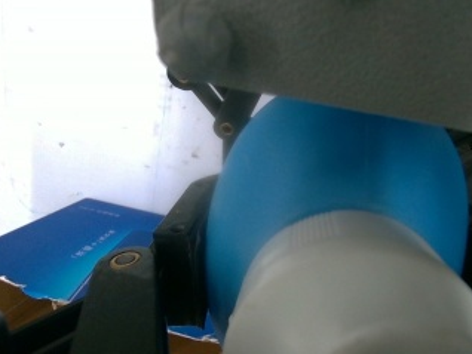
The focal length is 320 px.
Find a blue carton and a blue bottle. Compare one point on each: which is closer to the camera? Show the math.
Blue carton: at (61, 243), depth ≈ 28.2 cm
Blue bottle: at (337, 182), depth ≈ 6.8 cm
Comparison: 6.8 < 28.2
Closer: blue bottle
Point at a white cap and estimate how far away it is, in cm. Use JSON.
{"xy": [359, 294], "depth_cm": 4.5}
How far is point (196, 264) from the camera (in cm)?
7.8
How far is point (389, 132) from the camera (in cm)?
7.2
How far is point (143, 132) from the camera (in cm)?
35.2
